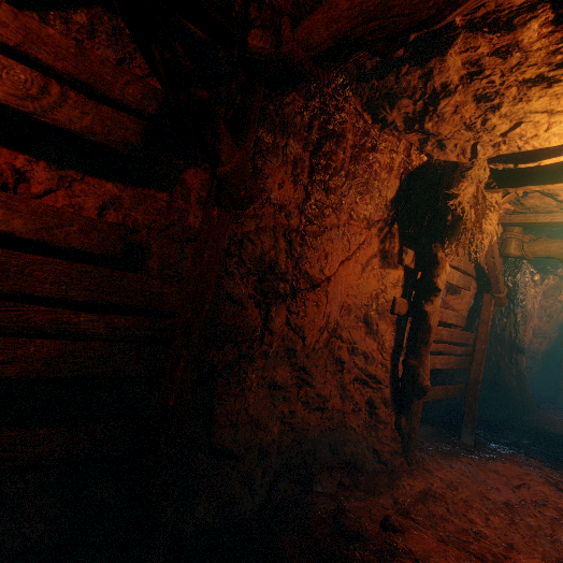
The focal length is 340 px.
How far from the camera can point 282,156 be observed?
353 cm

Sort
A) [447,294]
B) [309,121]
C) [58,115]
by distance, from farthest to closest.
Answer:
[447,294] > [309,121] > [58,115]

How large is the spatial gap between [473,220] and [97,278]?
4561 millimetres

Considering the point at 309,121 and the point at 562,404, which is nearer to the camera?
the point at 309,121

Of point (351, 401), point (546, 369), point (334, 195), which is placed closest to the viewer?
point (334, 195)

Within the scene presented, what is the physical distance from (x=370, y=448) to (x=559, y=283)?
35.8ft

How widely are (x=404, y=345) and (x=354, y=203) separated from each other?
246 centimetres

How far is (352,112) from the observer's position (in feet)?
13.2

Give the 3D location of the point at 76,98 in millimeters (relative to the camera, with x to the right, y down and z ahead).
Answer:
(-1226, -1102, 2032)

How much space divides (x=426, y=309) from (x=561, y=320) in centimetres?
1160

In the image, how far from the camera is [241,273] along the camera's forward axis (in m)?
3.32

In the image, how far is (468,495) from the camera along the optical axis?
4487 mm

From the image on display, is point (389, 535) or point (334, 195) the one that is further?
point (334, 195)

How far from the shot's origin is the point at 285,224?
366 cm

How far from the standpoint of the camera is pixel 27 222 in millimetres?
1950

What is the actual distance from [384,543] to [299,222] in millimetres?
3127

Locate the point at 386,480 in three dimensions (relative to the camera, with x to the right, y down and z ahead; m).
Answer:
(1.34, 2.54, 4.47)

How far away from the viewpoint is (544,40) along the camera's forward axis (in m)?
2.57

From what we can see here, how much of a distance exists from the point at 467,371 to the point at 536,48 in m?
7.37

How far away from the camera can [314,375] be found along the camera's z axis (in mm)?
4442

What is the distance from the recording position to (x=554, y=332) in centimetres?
1282

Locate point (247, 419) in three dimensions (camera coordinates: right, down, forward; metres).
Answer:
(-0.34, 1.40, 3.55)

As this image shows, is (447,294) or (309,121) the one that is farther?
(447,294)
